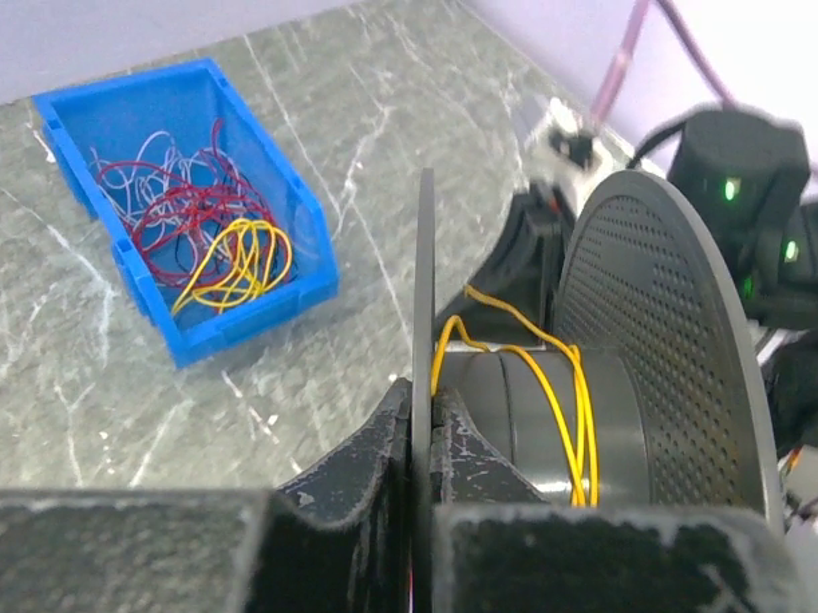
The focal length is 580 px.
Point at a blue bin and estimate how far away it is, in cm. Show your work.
Location: (102, 117)
Opposite edges: (127, 77), (269, 327)
Size in pixels = √((269 − 127)² + (327 − 77)²) = 288 px
Real size ≈ 25.1 cm
Depth = focal length × real size ÷ size in pixels = 580 × 25.1 ÷ 288 = 50.5 cm
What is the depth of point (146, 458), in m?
0.453
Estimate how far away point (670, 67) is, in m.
0.753
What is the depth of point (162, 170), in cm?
55.1
